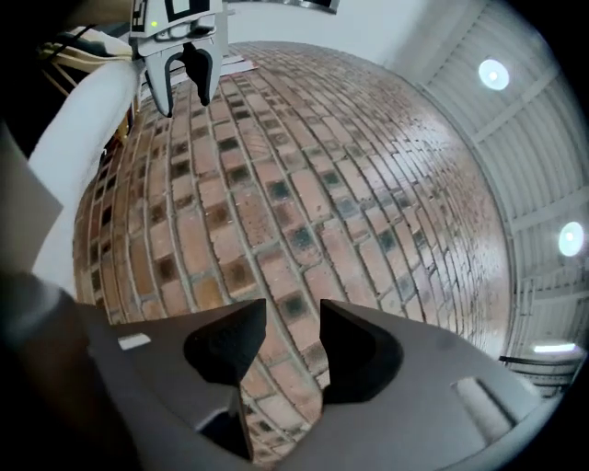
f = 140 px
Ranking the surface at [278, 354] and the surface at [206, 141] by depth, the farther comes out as the surface at [206, 141].
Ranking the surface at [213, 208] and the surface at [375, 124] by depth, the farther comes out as the surface at [375, 124].
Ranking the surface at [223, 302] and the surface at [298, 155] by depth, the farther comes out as the surface at [298, 155].
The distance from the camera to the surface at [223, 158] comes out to 261 mm.
